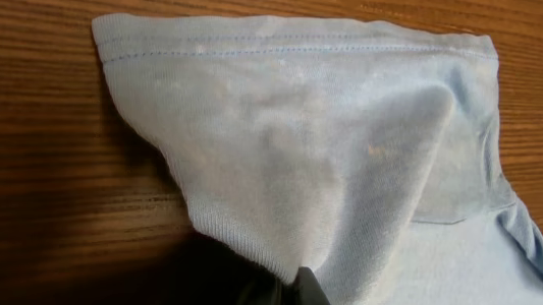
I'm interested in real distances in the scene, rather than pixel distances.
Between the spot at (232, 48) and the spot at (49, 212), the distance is 84 millimetres.
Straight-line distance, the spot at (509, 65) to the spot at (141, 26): 213 millimetres.
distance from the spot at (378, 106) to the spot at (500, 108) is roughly 103 millimetres
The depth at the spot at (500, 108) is 197 millimetres.
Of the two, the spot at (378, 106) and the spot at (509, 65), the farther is the spot at (509, 65).
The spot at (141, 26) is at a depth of 116 millimetres.
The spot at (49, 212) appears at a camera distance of 110 millimetres.
